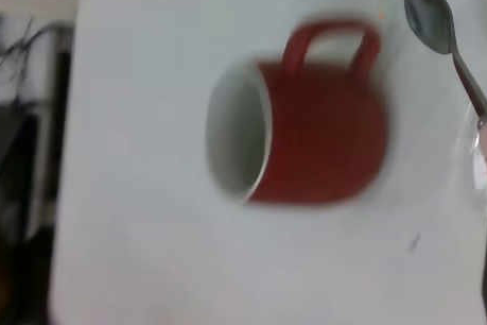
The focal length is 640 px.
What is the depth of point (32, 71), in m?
1.36
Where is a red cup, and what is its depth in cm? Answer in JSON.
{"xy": [297, 125], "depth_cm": 34.9}
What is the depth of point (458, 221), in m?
0.35
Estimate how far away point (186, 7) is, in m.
0.63
